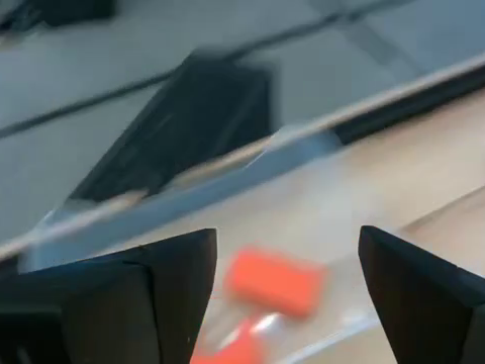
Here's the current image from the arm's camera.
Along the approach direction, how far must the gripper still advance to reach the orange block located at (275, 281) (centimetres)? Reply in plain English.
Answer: Projected onto the approach axis, the distance from the fingertips to the orange block located at (275, 281) comes to 8.5 cm.
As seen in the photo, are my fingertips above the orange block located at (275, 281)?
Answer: Yes.
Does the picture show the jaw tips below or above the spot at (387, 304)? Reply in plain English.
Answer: In the picture, the jaw tips are above the spot at (387, 304).
